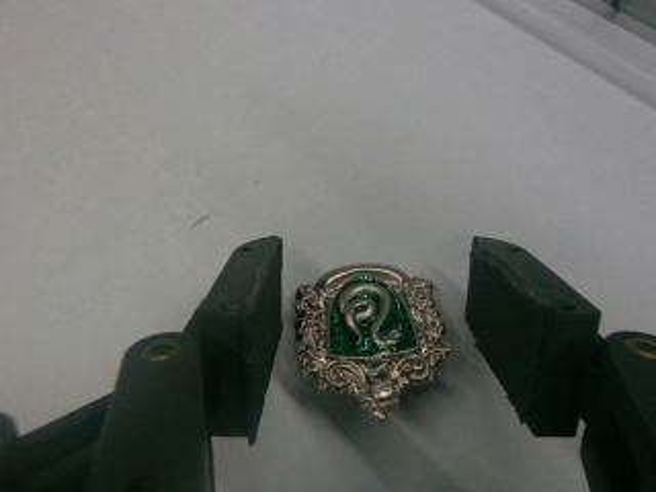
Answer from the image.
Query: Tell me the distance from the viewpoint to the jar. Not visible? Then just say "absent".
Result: absent
